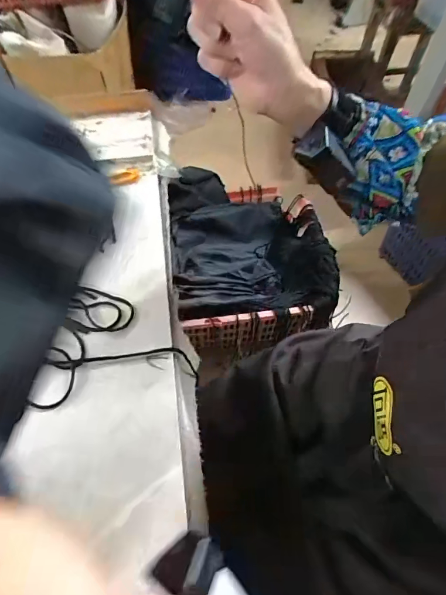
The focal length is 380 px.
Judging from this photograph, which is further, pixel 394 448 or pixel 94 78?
pixel 94 78

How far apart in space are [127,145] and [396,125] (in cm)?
38.1

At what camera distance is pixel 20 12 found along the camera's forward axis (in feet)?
3.925

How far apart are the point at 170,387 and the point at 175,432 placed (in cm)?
4.7

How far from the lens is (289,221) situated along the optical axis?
1133 millimetres

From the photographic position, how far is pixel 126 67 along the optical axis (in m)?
1.455

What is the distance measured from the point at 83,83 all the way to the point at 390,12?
111.9 centimetres

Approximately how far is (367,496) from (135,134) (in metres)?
0.579

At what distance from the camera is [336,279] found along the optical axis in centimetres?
95.8

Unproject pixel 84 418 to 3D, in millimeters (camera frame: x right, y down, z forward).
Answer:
(-142, 124, 383)

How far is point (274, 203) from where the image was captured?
109.8cm

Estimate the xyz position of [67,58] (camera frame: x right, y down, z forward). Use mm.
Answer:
(-490, -753, 1176)

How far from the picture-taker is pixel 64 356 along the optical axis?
0.409m

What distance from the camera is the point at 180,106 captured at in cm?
172.2

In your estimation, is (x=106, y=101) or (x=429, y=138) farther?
(x=106, y=101)

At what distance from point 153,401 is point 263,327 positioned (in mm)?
669

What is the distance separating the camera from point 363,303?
124.0 centimetres

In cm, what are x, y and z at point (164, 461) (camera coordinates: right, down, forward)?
(-5.6, 15.9, 36.6)

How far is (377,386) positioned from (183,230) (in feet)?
2.287

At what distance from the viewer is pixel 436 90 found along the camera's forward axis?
1179mm

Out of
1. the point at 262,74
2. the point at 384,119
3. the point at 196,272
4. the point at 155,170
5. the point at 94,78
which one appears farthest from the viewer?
the point at 94,78

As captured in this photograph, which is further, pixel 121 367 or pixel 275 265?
pixel 275 265

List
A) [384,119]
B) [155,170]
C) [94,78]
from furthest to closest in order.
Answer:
[94,78] → [155,170] → [384,119]
